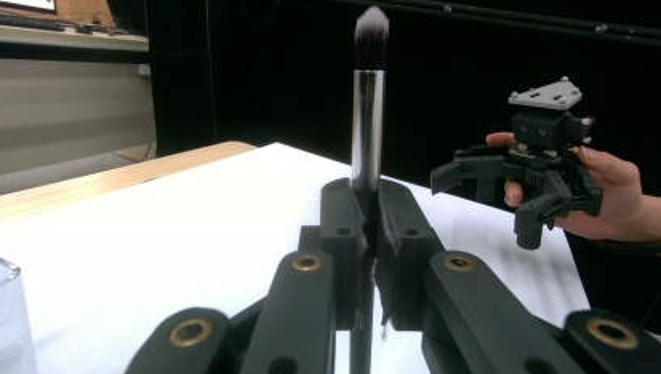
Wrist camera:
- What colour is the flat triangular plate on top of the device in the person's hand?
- Light grey
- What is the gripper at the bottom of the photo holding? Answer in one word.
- Brush
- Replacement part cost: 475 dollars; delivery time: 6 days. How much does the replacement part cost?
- The replacement part costs 475 dollars.
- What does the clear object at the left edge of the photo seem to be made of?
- Clear glass or plastic
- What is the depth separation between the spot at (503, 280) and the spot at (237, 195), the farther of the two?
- around 7.8cm
